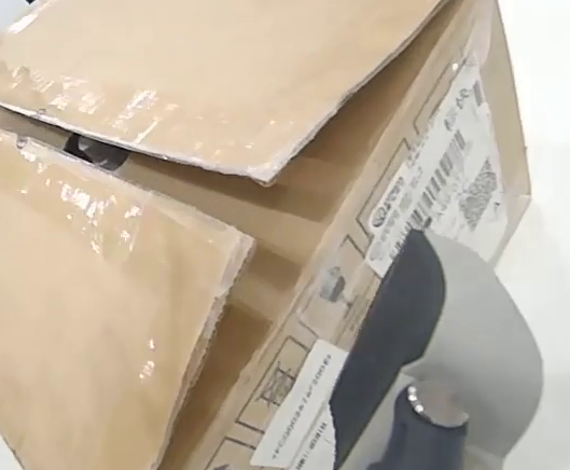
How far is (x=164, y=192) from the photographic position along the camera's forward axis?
211mm

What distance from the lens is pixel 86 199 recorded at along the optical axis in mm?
183

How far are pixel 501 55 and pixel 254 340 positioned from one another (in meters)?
0.153

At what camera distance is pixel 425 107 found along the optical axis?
0.189 metres

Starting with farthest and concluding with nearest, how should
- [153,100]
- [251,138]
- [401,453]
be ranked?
[153,100], [251,138], [401,453]

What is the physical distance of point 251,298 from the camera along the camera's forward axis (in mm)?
173

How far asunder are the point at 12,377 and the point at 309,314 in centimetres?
12.3

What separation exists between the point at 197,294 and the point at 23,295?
101 mm

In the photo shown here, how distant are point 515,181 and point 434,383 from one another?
0.224 metres

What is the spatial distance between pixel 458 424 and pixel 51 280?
15.8 centimetres

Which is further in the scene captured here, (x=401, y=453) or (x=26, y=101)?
(x=26, y=101)

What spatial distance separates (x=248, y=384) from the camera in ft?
0.538

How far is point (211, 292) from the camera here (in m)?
0.141

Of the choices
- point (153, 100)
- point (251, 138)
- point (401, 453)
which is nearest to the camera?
point (401, 453)

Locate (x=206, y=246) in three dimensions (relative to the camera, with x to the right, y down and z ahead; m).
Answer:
(-0.022, 0.006, 0.145)

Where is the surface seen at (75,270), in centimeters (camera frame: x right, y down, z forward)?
(-7.7, 1.6, 18.1)

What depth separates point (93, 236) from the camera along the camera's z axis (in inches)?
6.98

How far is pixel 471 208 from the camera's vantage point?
0.816 feet

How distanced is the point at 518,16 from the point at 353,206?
0.261 metres

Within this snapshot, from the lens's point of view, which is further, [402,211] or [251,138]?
[402,211]

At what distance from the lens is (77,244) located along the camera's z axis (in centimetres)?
18.3

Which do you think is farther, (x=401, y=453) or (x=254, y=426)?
(x=254, y=426)

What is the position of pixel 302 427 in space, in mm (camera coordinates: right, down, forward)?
(5, 73, 199)
